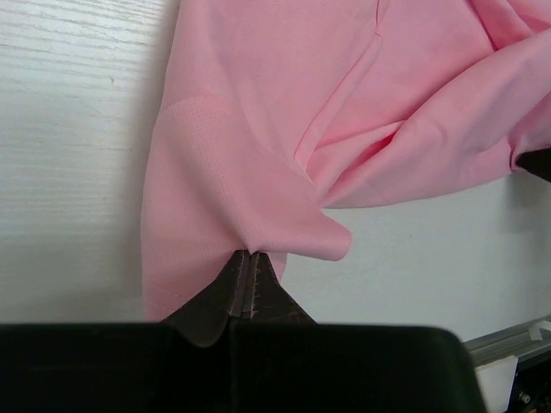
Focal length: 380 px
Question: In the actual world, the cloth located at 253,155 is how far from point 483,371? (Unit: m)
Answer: 0.370

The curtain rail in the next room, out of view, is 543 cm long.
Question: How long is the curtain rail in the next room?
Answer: 543 cm

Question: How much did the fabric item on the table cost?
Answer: I can't tell its price from a photo.

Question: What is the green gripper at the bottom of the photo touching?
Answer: The gripper is black, not green.

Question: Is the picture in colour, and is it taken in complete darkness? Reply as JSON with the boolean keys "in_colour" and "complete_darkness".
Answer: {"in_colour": true, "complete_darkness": false}

